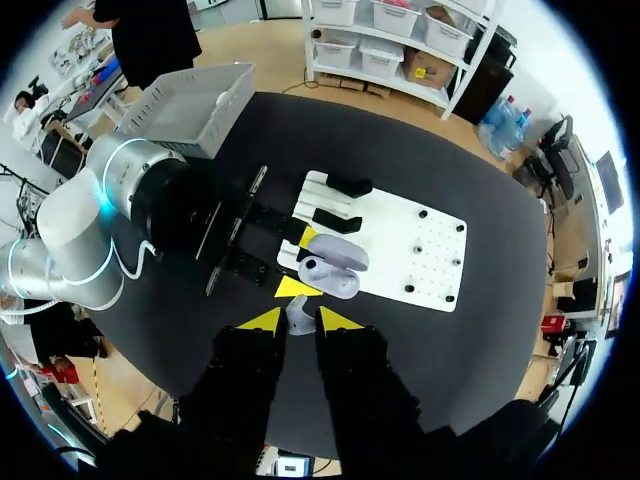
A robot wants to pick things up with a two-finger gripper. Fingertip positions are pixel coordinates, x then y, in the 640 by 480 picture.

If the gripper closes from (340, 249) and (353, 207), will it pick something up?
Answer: Yes

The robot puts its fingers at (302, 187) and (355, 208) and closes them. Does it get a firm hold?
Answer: No

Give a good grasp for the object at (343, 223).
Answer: [[331, 237], [339, 211]]

